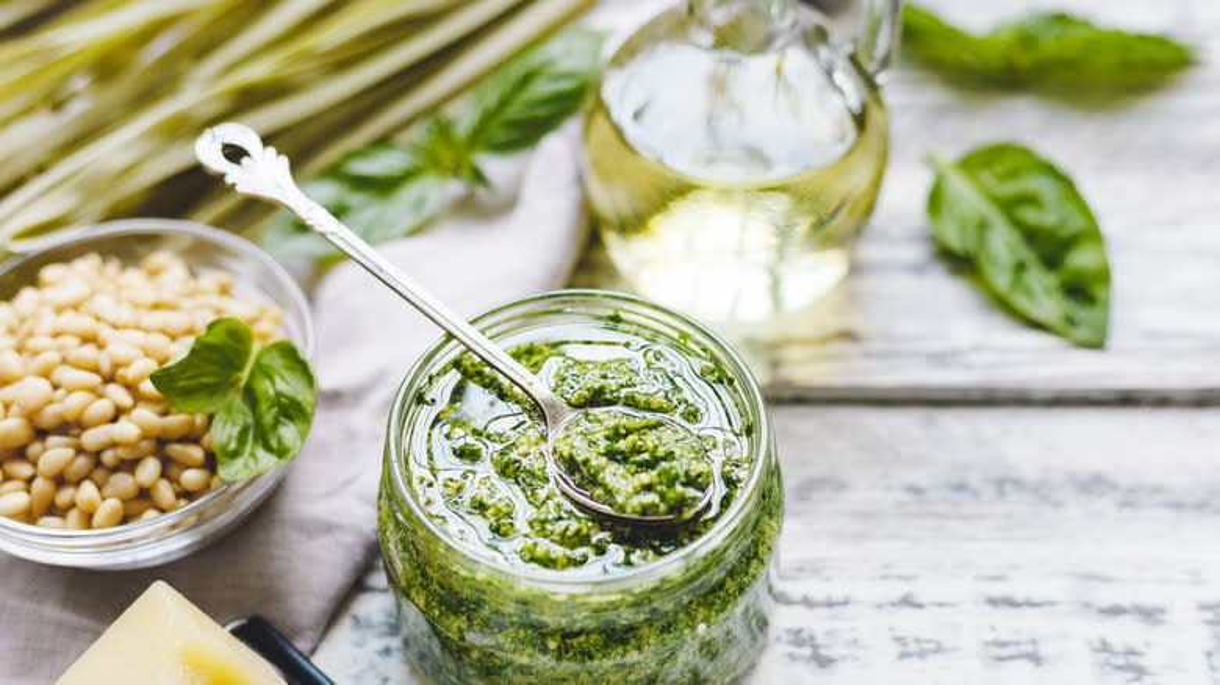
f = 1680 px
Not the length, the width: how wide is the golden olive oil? Around 70mm across.
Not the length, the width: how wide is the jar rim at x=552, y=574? Around 74mm across.
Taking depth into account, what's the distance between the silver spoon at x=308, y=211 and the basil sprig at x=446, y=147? The distance is about 92mm.
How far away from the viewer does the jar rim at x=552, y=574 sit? The jar rim at x=552, y=574 sits about 321mm away.
